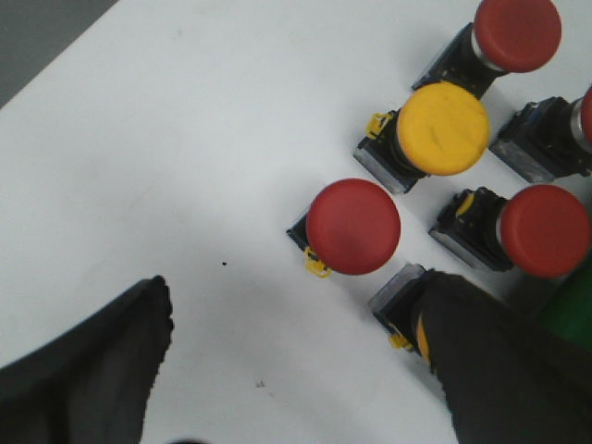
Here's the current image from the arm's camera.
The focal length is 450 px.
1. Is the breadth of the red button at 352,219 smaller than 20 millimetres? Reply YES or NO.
NO
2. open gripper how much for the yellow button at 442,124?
The true width of the yellow button at 442,124 is 38 millimetres.
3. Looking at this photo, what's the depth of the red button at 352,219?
The depth of the red button at 352,219 is 180 millimetres.
